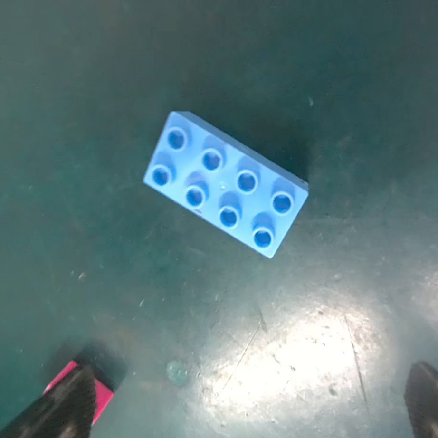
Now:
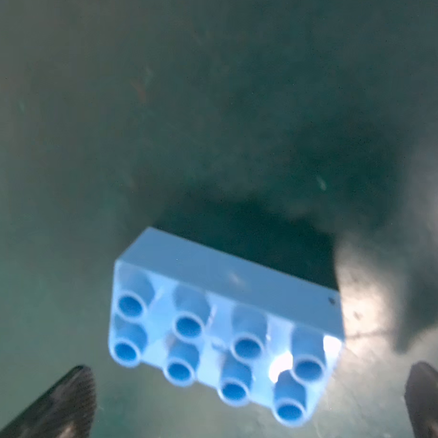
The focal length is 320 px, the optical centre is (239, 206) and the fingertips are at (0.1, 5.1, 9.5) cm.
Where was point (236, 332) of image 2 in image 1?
[240, 172]
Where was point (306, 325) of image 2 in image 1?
[284, 178]
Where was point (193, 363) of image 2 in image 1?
[205, 193]
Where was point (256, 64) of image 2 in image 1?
[286, 16]
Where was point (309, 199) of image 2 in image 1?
[299, 111]
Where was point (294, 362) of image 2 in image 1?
[273, 199]
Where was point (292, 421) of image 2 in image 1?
[263, 246]
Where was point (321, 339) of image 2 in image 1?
[294, 187]
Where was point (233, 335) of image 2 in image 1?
[238, 172]
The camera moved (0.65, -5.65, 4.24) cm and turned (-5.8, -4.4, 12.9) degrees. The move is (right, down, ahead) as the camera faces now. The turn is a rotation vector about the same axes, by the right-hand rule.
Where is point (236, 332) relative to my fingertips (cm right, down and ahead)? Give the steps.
Same point in image 1: (240, 172)
Lens distortion: small
Without the rotation = (240, 172) rotated by (5.8, 4.4, -12.9) degrees = (253, 137)
Parallax in y = 137 - 332 = -195 px
Pixels from centre = 137 - 206 = -69 px
Depth = (focal length * move down - pixels from centre * move ahead) / parallax = (320 * (-5.65) - (-69) * 4.24) / (-195) = (-1808 - (-292.56)) / (-195) = -1515.44 / (-195) = 7.8 cm
Right of the camera: about -0.1 cm
Down from the camera: about 2.9 cm
From the fingertips = (right, down, depth) - fingertips = (-0.1, 2.9, 7.8) - (0.1, 5.1, 9.5) = (-0.2, -2.2, -1.7) cm
Between the fingers? no
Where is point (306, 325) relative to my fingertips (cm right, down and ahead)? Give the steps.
Same point in image 1: (284, 178)
Lens distortion: small
Without the rotation = (284, 178) rotated by (5.8, 4.4, -12.9) degrees = (299, 132)
Parallax in y = 132 - 325 = -193 px
Pixels from centre = 132 - 206 = -74 px
Depth = (focal length * move down - pixels from centre * move ahead) / parallax = (320 * (-5.65) - (-74) * 4.24) / (-193) = (-1808 - (-313.76)) / (-193) = -1494.24 / (-193) = 7.7 cm
Right of the camera: about 1.6 cm
Down from the camera: about 2.7 cm
From the fingertips = (right, down, depth) - fingertips = (1.6, 2.7, 7.7) - (0.1, 5.1, 9.5) = (1.5, -2.4, -1.8) cm
Between the fingers? no
